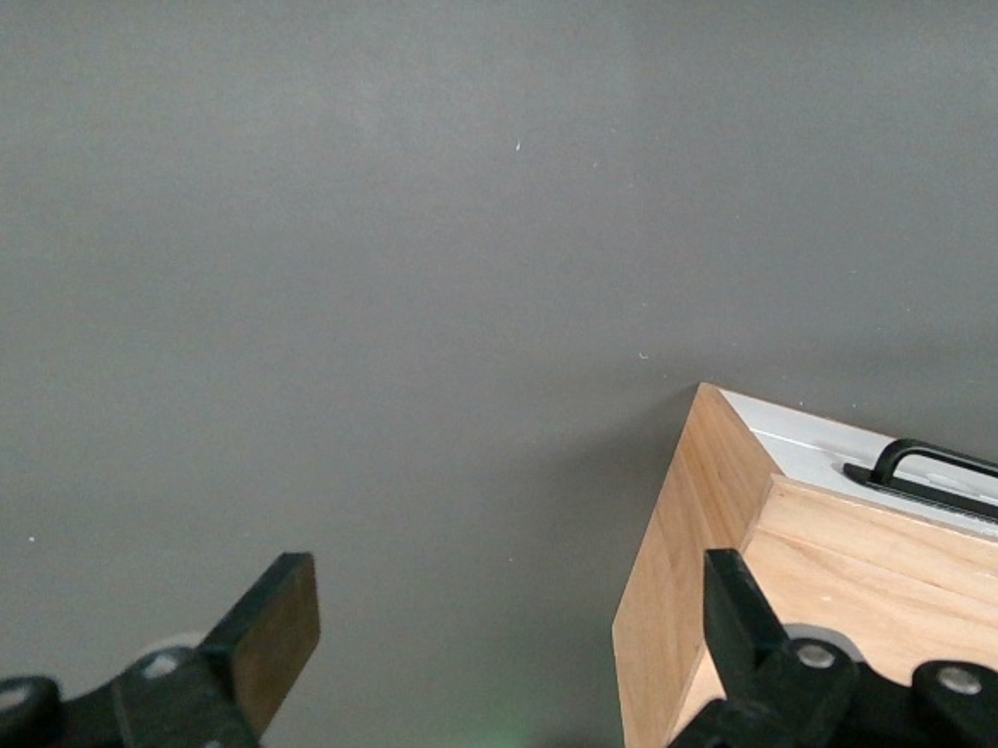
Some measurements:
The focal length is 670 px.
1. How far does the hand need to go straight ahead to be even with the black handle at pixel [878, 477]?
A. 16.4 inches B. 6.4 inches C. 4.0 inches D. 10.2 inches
D
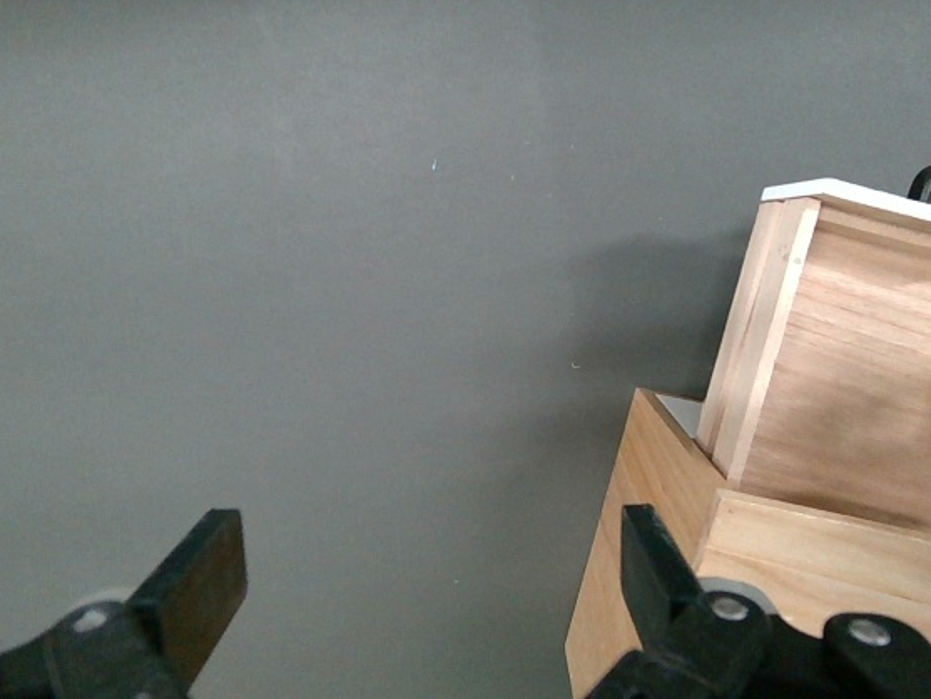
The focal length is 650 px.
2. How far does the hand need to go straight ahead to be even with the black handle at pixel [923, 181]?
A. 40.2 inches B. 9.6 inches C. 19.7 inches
B
